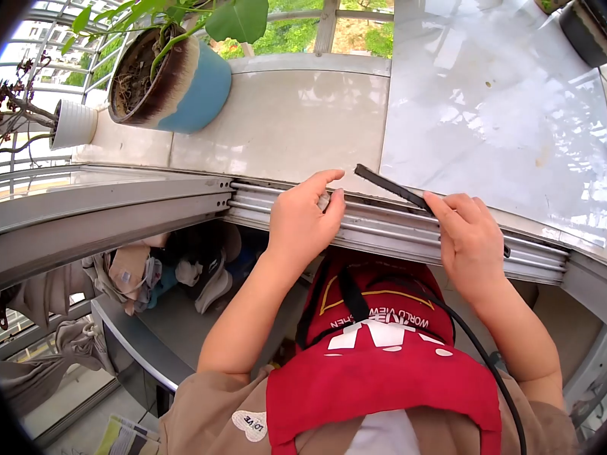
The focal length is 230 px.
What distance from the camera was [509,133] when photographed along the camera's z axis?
237mm

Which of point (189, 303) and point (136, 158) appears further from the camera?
point (189, 303)

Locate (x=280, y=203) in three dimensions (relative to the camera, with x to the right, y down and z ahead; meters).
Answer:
(-0.025, -0.026, 0.255)

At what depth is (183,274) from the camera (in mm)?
532

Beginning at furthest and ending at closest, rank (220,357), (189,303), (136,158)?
(189,303)
(136,158)
(220,357)

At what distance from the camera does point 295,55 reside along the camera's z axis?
31.6 cm

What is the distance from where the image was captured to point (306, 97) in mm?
322

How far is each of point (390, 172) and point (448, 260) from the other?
15.3 cm

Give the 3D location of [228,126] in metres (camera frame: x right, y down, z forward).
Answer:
(-0.133, -0.175, 0.366)

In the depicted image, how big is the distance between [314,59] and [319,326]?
0.45 metres

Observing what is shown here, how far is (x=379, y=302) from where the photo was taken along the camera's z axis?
34.4 centimetres

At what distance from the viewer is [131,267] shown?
36.8 centimetres

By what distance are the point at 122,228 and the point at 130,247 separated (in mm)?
74

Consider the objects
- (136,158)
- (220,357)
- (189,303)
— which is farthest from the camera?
(189,303)

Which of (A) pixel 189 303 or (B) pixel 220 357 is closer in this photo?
(B) pixel 220 357

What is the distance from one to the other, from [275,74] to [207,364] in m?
0.45

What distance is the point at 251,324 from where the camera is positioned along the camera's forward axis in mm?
256

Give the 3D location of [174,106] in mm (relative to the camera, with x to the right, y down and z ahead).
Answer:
(-188, -172, 265)

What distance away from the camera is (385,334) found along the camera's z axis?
9.60 inches

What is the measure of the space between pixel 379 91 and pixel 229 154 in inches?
10.50

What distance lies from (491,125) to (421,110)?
0.12 metres

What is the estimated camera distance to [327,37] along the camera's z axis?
290 mm
